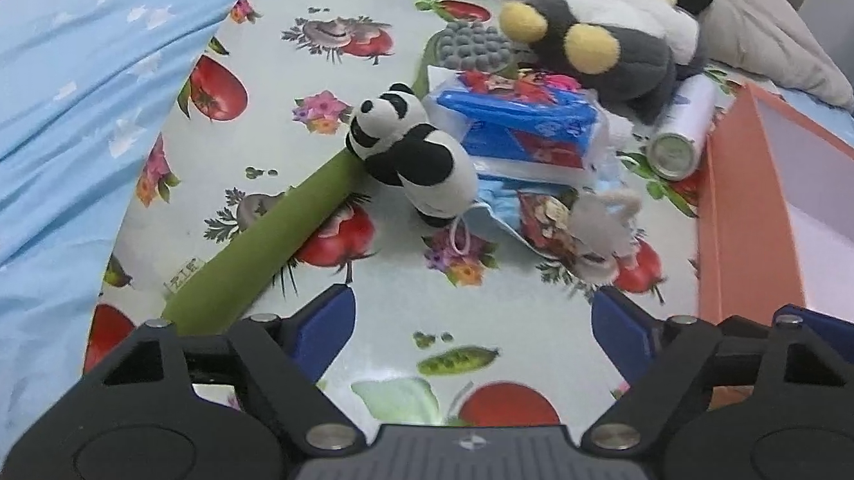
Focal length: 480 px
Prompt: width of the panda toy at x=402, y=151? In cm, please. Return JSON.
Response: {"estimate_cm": 6}

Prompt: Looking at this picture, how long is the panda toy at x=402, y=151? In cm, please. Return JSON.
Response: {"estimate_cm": 11}

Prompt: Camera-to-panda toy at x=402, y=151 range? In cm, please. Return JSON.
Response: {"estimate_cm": 32}

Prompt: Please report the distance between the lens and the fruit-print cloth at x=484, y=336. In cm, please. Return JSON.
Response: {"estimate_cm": 32}

